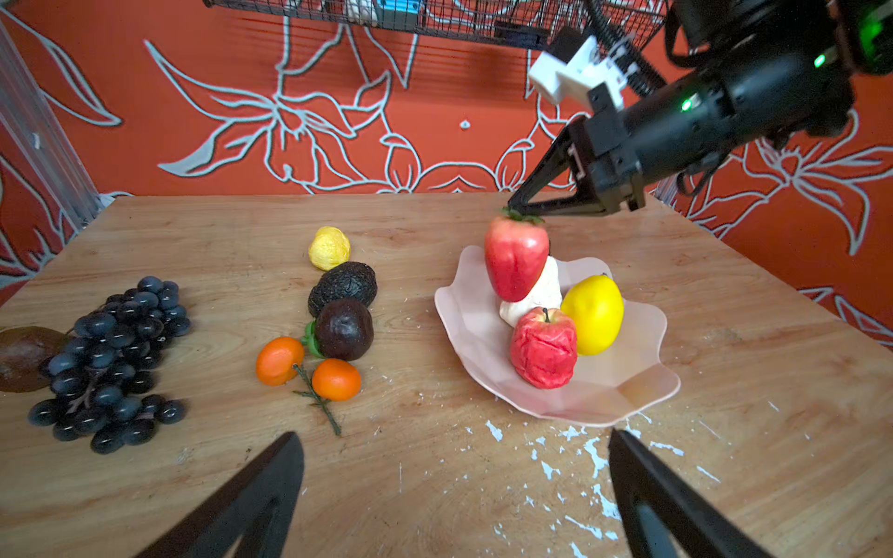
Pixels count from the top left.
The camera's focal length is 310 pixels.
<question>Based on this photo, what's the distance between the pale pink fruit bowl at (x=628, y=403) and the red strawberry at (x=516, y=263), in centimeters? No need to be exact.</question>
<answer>Roughly 16 cm in a straight line.</answer>
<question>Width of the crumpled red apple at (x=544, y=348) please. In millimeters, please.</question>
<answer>Around 64 mm, I'd say.</answer>
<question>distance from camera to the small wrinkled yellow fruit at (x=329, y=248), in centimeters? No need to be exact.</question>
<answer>Around 41 cm.</answer>
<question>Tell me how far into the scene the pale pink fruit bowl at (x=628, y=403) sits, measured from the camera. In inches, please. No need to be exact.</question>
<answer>That's 11 in.</answer>
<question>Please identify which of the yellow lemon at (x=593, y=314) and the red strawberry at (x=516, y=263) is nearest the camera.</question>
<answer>The red strawberry, I think.</answer>
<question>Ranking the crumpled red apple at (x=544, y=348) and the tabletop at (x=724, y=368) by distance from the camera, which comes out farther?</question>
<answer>The tabletop is further away.</answer>
